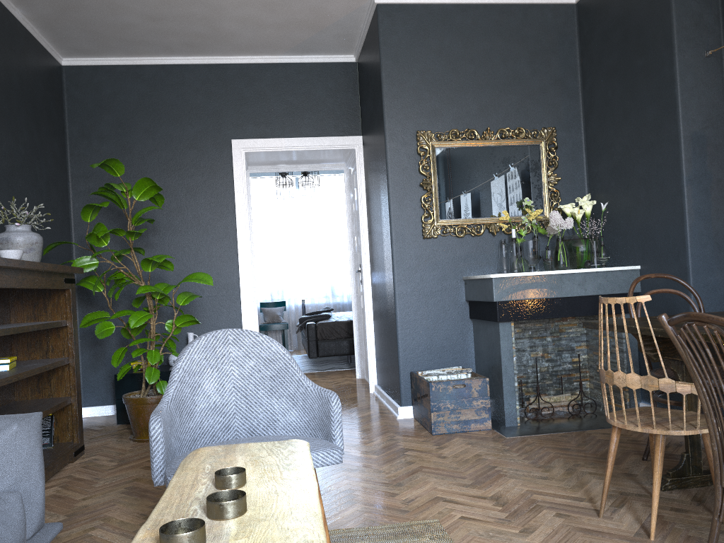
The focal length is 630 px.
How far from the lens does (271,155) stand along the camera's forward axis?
19.3ft

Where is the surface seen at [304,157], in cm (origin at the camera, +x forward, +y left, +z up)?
(607, 56, 120)

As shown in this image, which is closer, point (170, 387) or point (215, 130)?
point (170, 387)

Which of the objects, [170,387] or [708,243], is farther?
[708,243]

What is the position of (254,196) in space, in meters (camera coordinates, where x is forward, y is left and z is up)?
(9.95, 1.71, 1.35)

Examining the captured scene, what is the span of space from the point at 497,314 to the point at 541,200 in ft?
3.69

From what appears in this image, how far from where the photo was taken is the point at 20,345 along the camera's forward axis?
3.87m

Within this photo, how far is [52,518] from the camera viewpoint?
2.77m

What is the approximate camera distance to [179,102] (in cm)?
538

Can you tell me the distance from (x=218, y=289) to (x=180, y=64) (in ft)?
6.43

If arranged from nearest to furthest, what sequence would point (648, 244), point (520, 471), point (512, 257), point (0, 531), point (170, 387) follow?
point (0, 531)
point (170, 387)
point (520, 471)
point (648, 244)
point (512, 257)

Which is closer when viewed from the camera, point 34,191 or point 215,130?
point 34,191

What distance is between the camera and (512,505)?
102 inches

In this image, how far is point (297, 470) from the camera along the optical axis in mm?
1375

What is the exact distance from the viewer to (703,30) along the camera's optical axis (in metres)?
3.59

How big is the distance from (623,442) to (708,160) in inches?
65.7

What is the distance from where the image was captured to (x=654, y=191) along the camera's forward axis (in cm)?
384

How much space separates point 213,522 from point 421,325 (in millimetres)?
3444

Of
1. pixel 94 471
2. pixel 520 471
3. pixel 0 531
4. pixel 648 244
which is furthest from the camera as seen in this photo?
pixel 648 244

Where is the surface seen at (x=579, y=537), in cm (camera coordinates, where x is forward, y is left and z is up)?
(224, -78, -91)

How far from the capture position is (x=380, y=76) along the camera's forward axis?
4.50m

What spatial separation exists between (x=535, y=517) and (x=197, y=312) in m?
3.65

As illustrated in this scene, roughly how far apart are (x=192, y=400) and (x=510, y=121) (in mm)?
3292
